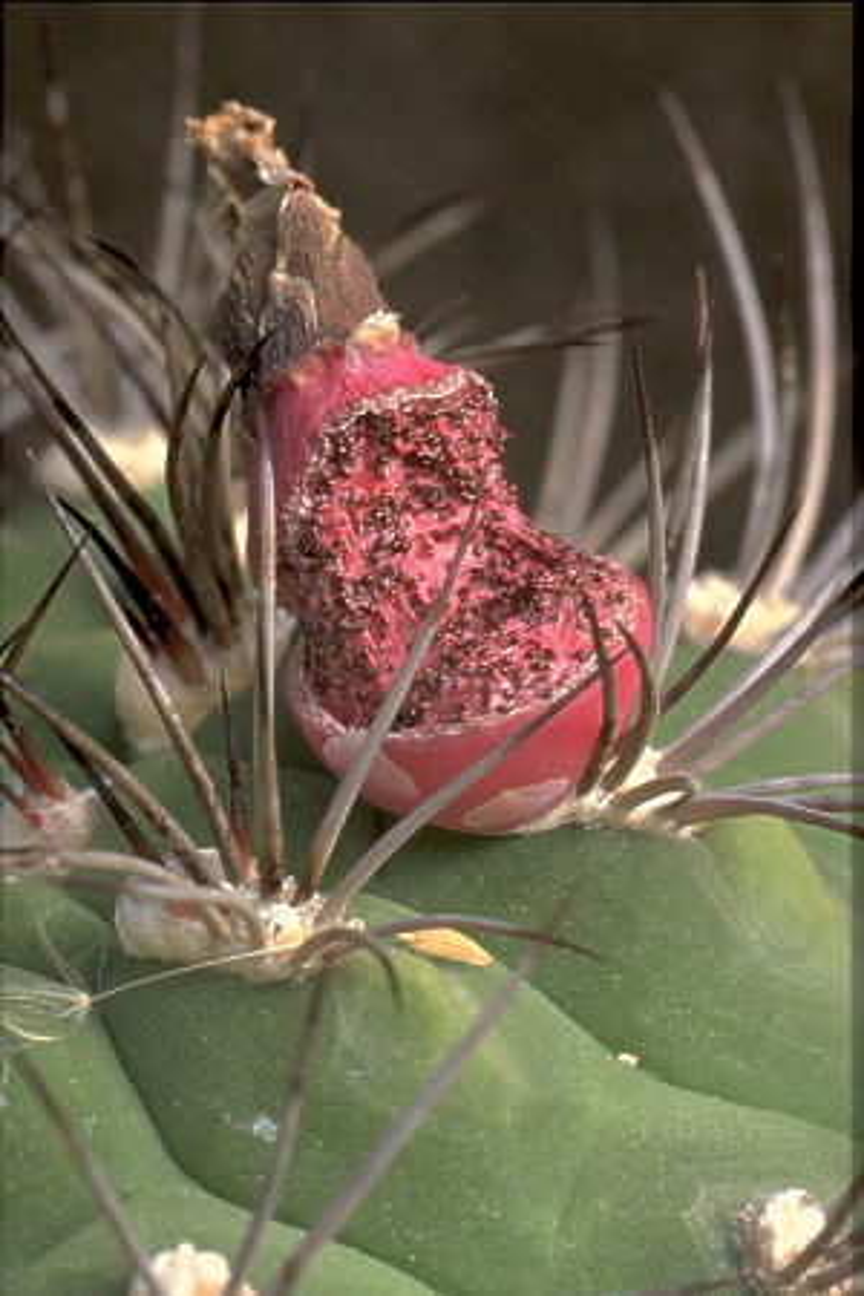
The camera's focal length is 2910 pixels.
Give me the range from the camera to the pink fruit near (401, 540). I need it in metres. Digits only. 0.129
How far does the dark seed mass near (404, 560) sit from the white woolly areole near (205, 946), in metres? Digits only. 0.019
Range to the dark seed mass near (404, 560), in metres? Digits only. 0.129
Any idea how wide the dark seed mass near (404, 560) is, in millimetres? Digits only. 12
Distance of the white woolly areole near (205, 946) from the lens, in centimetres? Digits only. 12.5
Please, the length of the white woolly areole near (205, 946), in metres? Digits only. 0.010
